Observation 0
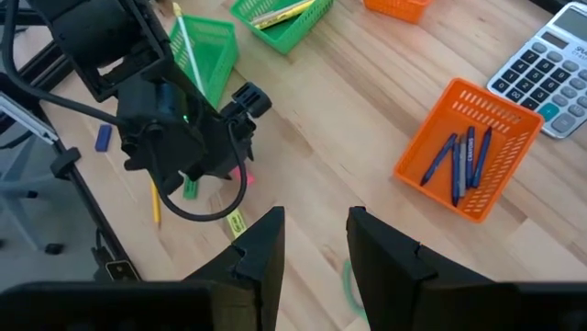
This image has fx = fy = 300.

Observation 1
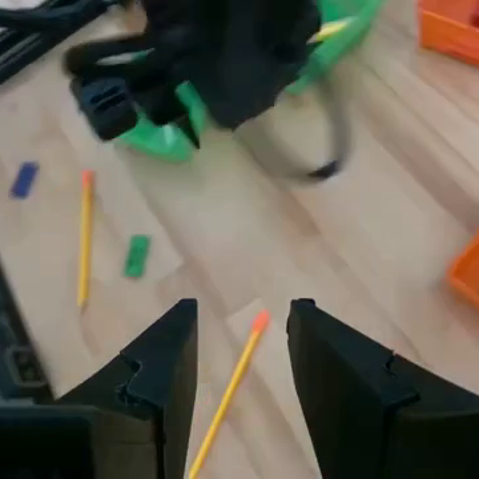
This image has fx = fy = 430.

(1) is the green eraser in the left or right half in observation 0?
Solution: left
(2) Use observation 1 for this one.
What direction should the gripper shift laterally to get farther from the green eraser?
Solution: right
